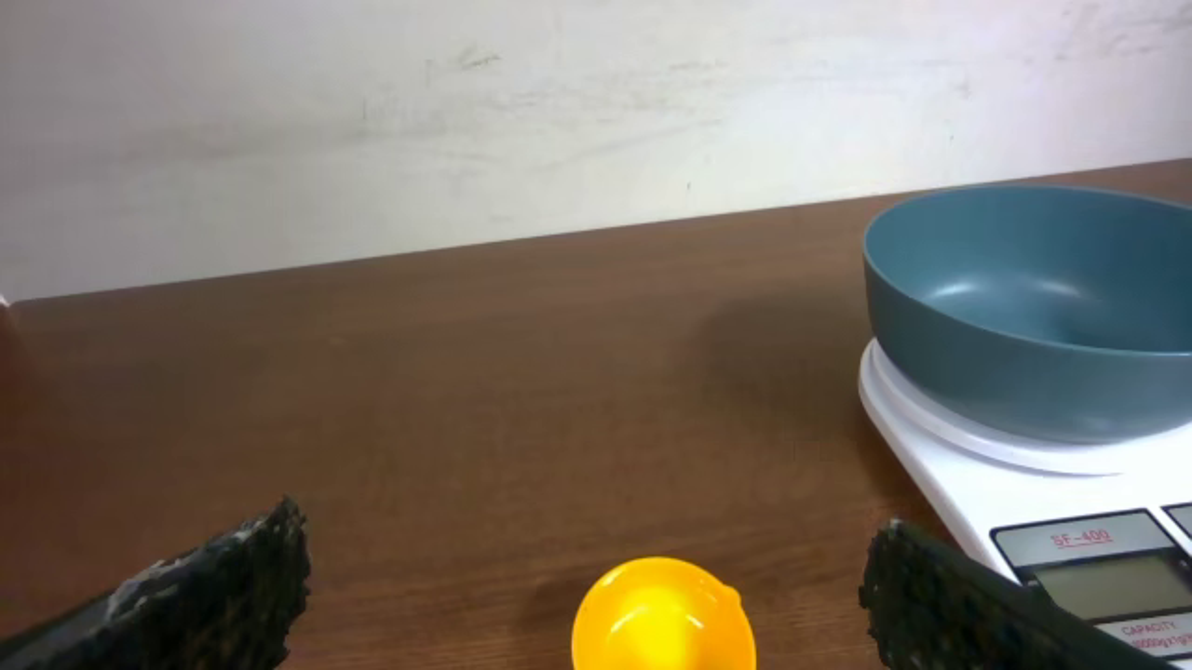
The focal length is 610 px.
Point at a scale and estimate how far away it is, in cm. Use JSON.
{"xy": [1066, 512], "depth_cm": 25.2}
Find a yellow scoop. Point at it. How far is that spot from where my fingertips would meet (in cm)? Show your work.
Where the fingertips would meet: at (591, 550), depth ≈ 9.5 cm
Yellow scoop: at (660, 620), depth ≈ 23.5 cm
Forward = object depth − fingertip depth = 23.5 − 9.5 = 14.0 cm
Right of the fingertips ≈ 2.5 cm
Down from the fingertips ≈ 7.7 cm
Total distance = √(forward² + right² + down²) = √(14.0² + 2.5² + 7.7²) = 16.2 cm
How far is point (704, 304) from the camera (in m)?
0.47
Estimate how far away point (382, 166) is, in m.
0.57
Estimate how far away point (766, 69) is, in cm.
54.9
